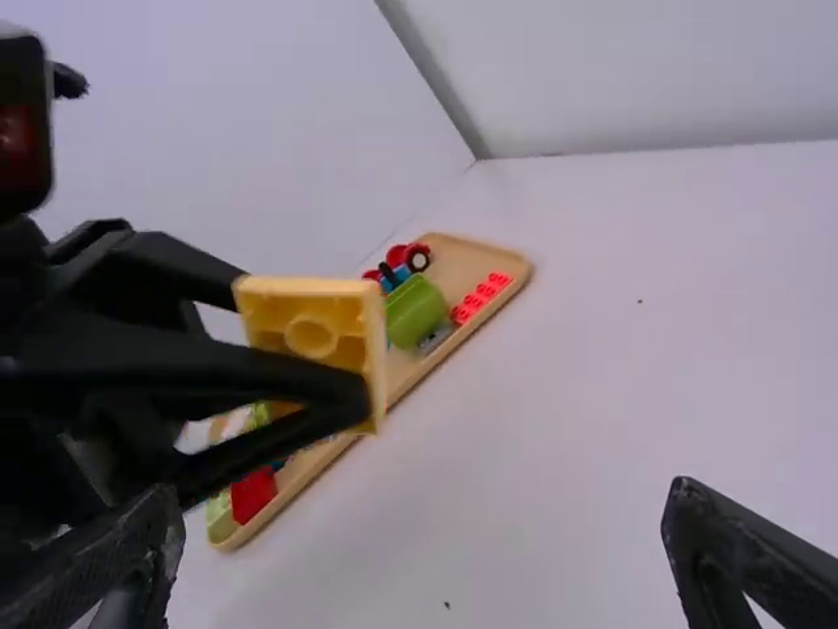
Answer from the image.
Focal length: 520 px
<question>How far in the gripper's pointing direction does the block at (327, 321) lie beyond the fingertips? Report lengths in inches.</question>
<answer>1.5 in.</answer>
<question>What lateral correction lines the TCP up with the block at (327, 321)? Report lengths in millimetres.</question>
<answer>Estimate: 23 mm left.</answer>
